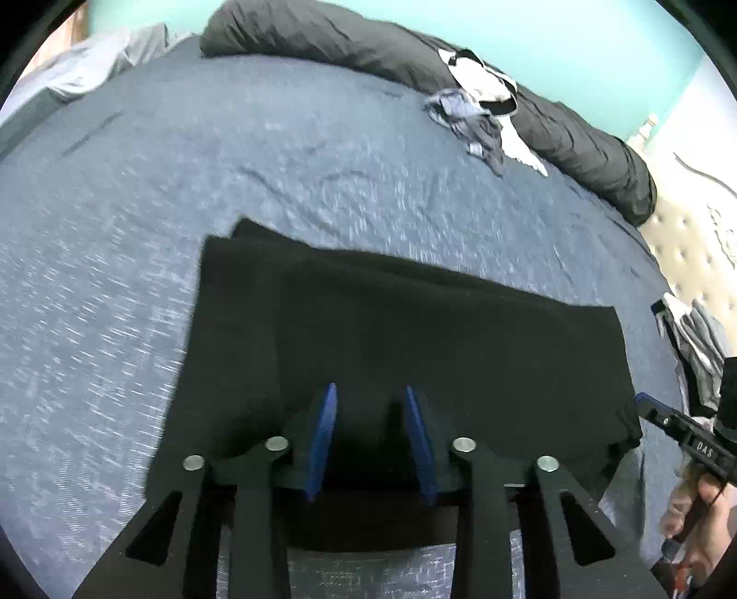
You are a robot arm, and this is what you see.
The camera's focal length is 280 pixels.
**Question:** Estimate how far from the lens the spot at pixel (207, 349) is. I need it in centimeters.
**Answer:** 13.2 centimeters

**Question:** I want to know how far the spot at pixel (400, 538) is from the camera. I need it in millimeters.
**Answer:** 114 millimeters

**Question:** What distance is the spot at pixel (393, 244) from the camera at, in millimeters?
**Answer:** 245 millimeters

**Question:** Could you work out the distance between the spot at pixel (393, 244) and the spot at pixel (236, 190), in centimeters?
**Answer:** 15.4 centimeters

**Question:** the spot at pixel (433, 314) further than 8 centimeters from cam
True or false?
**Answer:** true

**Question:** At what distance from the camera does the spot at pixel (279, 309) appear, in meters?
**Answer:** 0.150 meters

